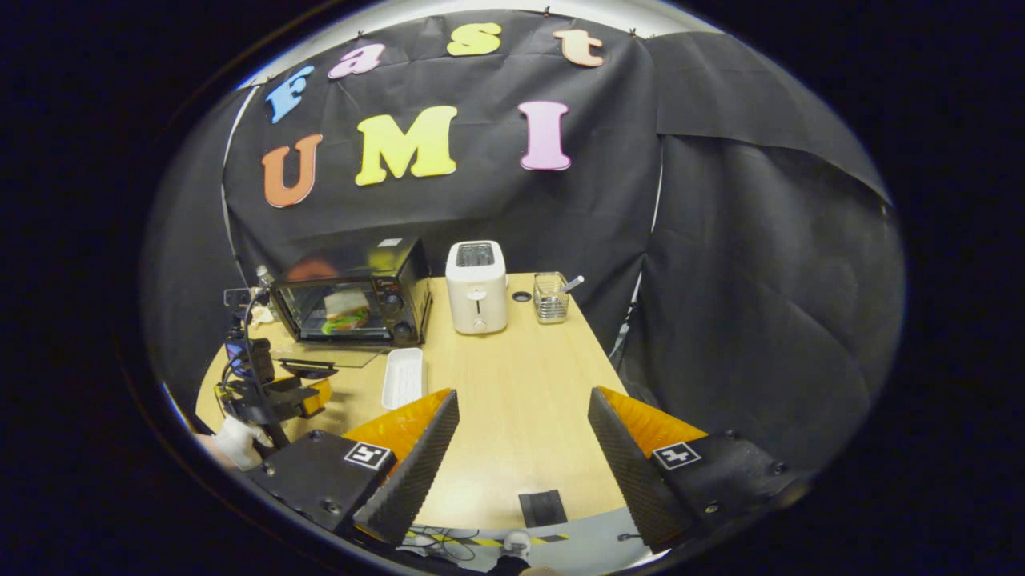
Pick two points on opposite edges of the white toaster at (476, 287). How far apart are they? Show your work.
Actual size ≈ 11.1 cm
Edge pixels: (448, 291), (507, 283)
Size in the image = √((507 − 448)² + (291 − 283)²) = 60 px
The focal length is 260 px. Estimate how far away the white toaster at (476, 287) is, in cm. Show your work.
Depth = focal length × actual size ÷ size in the image = 260 × 11.1 ÷ 60 = 48.1 cm
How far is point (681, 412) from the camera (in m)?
0.670
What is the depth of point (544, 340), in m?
0.506
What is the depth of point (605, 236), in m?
0.841
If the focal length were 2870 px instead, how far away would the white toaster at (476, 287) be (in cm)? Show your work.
Depth = focal length × actual size ÷ size in the image = 2870 × 11.1 ÷ 60 = 531.0 cm
